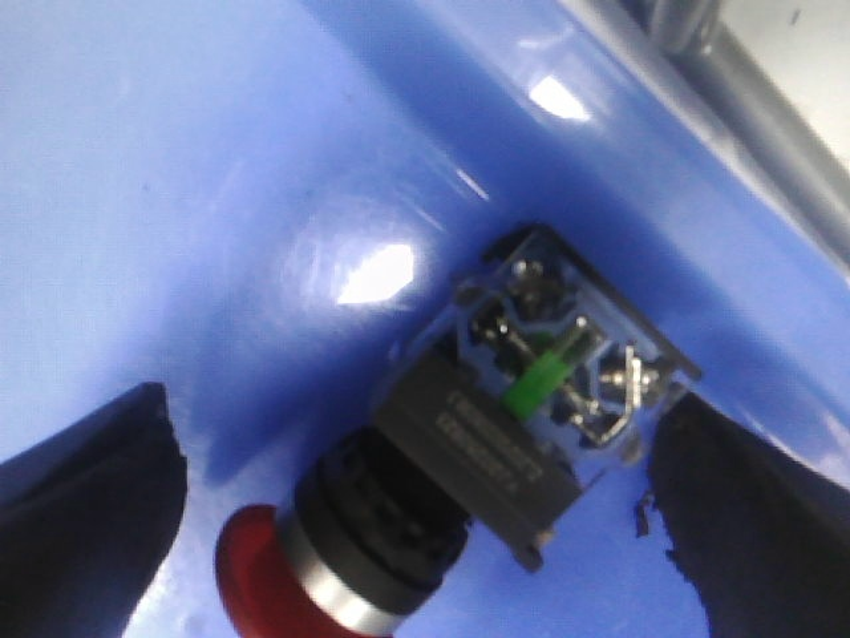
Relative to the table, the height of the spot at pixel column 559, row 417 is three centimetres.
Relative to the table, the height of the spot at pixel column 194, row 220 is zero centimetres.
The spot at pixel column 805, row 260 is three centimetres above the table.
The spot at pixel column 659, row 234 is two centimetres above the table.
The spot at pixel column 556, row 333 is three centimetres above the table.
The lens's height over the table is thirteen centimetres.
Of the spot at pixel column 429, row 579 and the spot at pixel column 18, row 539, the spot at pixel column 429, row 579 is lower.
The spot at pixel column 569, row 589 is zero centimetres above the table.
